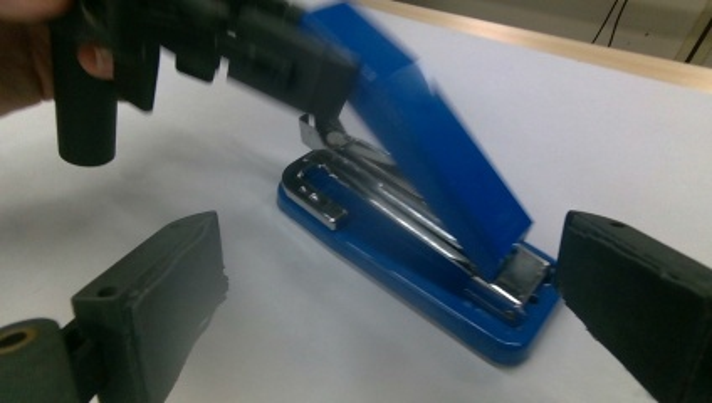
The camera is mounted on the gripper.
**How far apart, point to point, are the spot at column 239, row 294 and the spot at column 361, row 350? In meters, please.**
around 0.056 m

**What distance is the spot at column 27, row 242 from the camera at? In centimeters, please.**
around 17.9 cm

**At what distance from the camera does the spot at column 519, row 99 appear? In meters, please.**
around 0.250 m

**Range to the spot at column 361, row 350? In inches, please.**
around 5.2 in

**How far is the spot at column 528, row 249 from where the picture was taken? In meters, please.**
around 0.138 m

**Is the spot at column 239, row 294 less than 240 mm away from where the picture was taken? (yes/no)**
yes

